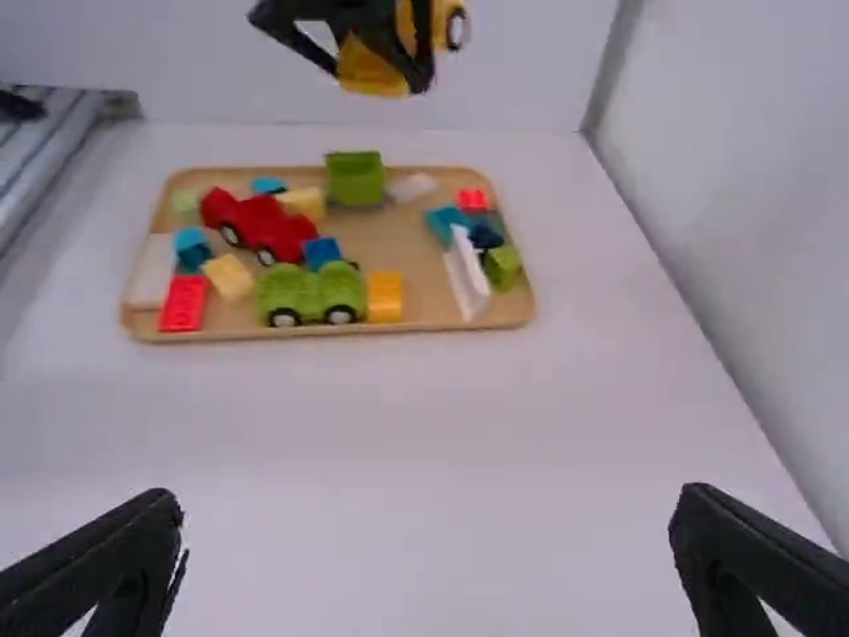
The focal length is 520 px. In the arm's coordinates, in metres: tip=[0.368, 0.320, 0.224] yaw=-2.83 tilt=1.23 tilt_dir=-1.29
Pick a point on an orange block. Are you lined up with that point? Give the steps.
Orange block: at (385, 297)
Going straight down, the gripper lands: below the image
Error right in the image ≈ -0.017 m
Error up in the image ≈ 0.309 m
Image right, in the arm's axes = (cos(yaw), sin(yaw)) = (cos(-2.83), sin(-2.83)) = (-0.952, -0.307)
Image up, in the arm's axes = (-sin(yaw), cos(yaw)) = (0.307, -0.952)
Move = error right × image right + error up × image up = -0.017 × (-0.952, -0.307) + 0.309 × (0.307, -0.952) = (0.111, -0.289) m
Goal = tip + move = (0.368, 0.320) + (0.111, -0.289) = (0.479, 0.031) m
Distance to move = √(0.111² + (-0.289)²) = 0.310 m
Lined up (within 0.02 m)? 0.310 ≥ 0.02, so no
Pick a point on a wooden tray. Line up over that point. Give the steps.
Wooden tray: at (438, 316)
Going straight down, the gripper lands: below the image
Error right in the image ≈ 0.034 m
Error up in the image ≈ 0.310 m
Image right, in the arm's axes = (cos(yaw), sin(yaw)) = (cos(-2.83), sin(-2.83)) = (-0.952, -0.307)
Image up, in the arm's axes = (-sin(yaw), cos(yaw)) = (0.307, -0.952)
Move = error right × image right + error up × image up = 0.034 × (-0.952, -0.307) + 0.310 × (0.307, -0.952) = (0.063, -0.306) m
Goal = tip + move = (0.368, 0.320) + (0.063, -0.306) = (0.431, 0.014) m
Distance to move = √(0.063² + (-0.306)²) = 0.312 m
Lined up before the move (within 0.02 m)? 0.312 ≥ 0.02, so no
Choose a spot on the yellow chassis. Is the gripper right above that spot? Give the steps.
Yellow chassis: at (374, 68)
Going straight down, the gripper lands: below the image
Error right in the image ≈ -0.031 m
Error up in the image ≈ 0.302 m
Image right, in the arm's axes = (cos(yaw), sin(yaw)) = (cos(-2.83), sin(-2.83)) = (-0.952, -0.307)
Image up, in the arm's axes = (-sin(yaw), cos(yaw)) = (0.307, -0.952)
Move = error right × image right + error up × image up = -0.031 × (-0.952, -0.307) + 0.302 × (0.307, -0.952) = (0.122, -0.278) m
Goal = tip + move = (0.368, 0.320) + (0.122, -0.278) = (0.490, 0.042) m
Distance to move = √(0.122² + (-0.278)²) = 0.304 m
Lined up (within 0.02 m)? 0.304 ≥ 0.02, so no
